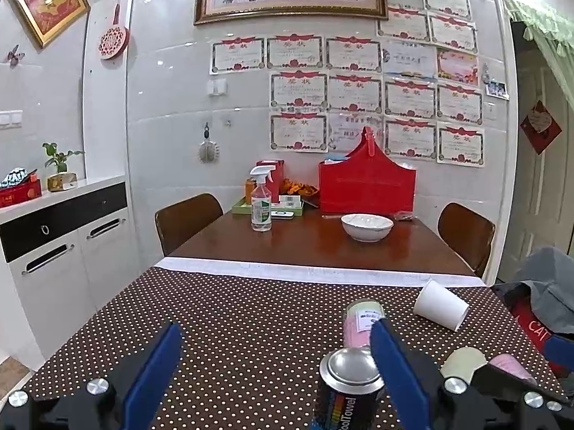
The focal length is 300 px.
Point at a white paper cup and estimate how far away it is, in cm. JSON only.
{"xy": [441, 306], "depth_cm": 45.0}
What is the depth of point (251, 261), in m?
0.76
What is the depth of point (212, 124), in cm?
141.1
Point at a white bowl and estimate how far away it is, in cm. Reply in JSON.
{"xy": [368, 229], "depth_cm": 85.4}
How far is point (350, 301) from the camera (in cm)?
56.5
